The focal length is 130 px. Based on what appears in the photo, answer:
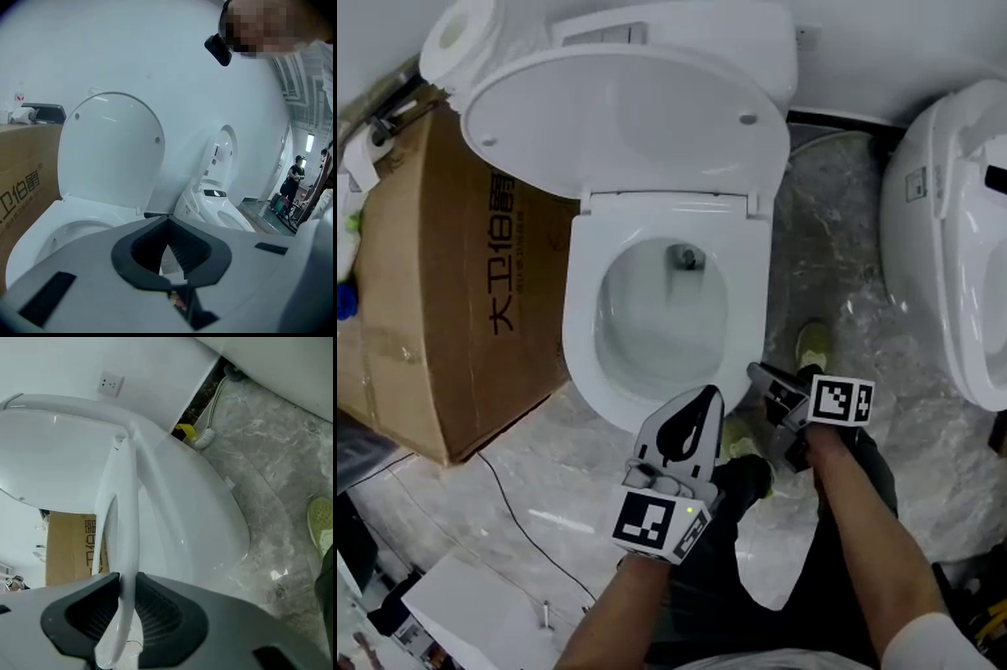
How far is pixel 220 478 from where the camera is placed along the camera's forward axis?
1.750ft

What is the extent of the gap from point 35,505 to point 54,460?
24.1 centimetres

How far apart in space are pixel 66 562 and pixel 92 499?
0.332 m

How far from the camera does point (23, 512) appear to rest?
1.856 ft

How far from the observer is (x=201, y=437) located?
0.579m

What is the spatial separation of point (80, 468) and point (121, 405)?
36.3 centimetres

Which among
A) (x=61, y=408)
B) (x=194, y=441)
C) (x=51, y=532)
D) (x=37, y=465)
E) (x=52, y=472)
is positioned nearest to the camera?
(x=61, y=408)

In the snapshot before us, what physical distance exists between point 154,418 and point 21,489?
2.058 ft

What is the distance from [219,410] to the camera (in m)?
0.539

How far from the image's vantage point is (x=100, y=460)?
0.939 ft

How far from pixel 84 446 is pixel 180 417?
0.545 meters

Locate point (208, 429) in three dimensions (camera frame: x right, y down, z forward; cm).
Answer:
(20.6, -33.9, 55.7)

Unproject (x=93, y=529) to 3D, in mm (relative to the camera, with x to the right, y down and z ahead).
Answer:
(-376, 137, 574)

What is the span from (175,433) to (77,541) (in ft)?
2.540

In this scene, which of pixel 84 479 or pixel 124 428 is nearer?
pixel 124 428

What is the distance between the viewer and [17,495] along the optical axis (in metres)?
0.238

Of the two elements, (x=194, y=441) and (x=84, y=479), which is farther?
(x=194, y=441)

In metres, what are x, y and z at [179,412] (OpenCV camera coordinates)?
(0.085, -0.448, 0.575)

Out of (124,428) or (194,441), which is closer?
(124,428)

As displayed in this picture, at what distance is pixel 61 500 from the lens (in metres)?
0.335

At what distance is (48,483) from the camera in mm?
271

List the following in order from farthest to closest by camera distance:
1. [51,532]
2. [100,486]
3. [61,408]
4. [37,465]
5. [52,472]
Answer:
[51,532], [100,486], [52,472], [37,465], [61,408]

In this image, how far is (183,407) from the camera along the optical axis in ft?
1.834
